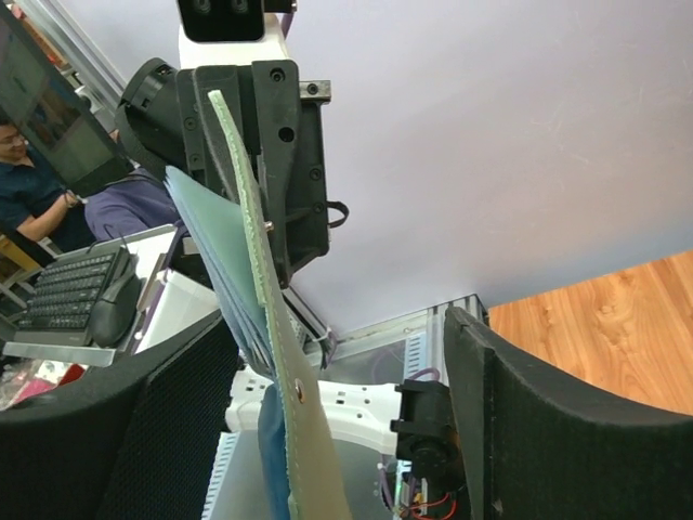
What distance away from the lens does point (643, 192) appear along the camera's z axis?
2.063 feet

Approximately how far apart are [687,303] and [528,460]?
0.642 m

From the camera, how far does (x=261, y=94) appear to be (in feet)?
0.715

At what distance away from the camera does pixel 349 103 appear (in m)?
0.617

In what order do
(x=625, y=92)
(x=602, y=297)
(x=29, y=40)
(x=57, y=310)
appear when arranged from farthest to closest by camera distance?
(x=57, y=310)
(x=602, y=297)
(x=625, y=92)
(x=29, y=40)

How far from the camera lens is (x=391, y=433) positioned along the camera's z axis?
1.590ft

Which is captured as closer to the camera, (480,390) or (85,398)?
(85,398)

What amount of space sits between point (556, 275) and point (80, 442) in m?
0.774

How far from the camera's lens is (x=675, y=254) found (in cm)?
63.5

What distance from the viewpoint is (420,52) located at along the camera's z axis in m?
0.563

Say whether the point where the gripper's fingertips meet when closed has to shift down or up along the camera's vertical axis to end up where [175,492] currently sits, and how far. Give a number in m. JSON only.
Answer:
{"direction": "down", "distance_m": 0.029}

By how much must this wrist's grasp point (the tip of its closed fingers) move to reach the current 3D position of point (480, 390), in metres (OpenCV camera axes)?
(0.031, 0.010, -0.047)

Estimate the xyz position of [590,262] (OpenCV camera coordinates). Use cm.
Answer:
(38.2, 0.4, 71.3)

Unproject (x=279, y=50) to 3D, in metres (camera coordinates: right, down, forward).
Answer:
(-0.035, -0.110, 0.244)

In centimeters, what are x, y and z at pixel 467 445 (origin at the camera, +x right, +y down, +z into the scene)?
(3.0, 4.6, 11.4)

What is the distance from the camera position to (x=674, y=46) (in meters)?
0.515

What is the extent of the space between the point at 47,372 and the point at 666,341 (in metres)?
3.698

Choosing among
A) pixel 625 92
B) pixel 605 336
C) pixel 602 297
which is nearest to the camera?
pixel 625 92

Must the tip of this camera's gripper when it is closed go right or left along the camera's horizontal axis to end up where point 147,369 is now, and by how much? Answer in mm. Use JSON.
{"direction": "left", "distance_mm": 38}

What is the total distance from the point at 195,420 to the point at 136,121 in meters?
0.261

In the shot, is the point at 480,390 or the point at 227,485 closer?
the point at 480,390

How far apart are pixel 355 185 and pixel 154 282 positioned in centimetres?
30.9

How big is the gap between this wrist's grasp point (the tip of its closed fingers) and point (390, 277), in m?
0.659

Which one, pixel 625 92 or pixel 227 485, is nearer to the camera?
pixel 625 92

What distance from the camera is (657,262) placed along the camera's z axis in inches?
25.22

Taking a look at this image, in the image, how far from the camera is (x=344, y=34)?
0.563m
